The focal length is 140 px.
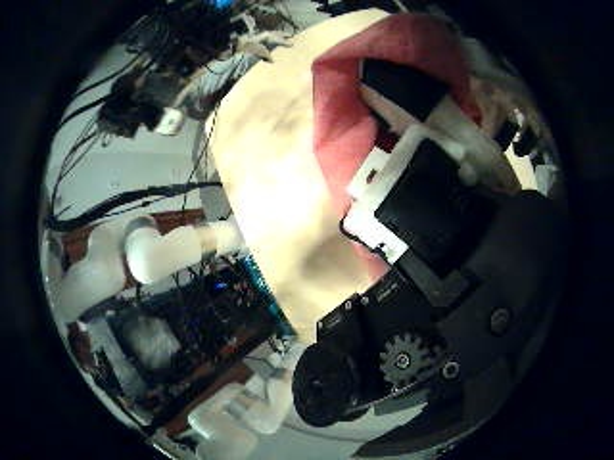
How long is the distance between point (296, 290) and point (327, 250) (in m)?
0.132

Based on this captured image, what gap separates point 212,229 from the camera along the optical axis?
12.76 inches

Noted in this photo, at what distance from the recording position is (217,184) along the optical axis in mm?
416

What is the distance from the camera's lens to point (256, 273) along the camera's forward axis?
442mm

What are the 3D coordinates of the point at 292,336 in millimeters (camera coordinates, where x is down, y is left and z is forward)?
(374, 30, 415)

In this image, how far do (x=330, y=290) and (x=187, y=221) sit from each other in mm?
1745

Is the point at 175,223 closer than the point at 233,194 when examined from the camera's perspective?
No

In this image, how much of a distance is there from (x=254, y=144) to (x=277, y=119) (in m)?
0.081

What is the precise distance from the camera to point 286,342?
1.424ft

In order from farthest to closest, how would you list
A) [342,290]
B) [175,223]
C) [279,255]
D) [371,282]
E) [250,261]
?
[175,223] → [250,261] → [279,255] → [342,290] → [371,282]

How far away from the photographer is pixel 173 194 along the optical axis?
11.41 inches

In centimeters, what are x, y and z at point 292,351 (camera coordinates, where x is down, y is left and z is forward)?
(40.3, 2.8, 36.9)

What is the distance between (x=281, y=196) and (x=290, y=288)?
0.214 m

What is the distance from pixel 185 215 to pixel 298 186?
1702mm

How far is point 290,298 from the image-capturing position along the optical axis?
33.5cm

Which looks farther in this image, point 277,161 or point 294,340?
point 294,340

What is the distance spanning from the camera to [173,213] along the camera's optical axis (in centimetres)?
125.1

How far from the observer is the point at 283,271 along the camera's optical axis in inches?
12.98

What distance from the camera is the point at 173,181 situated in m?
1.330

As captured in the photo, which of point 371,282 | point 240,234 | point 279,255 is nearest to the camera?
point 371,282

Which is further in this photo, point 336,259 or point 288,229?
point 288,229

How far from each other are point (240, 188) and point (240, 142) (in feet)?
0.407

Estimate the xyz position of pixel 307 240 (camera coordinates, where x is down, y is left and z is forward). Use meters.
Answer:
(0.029, -0.013, 0.287)
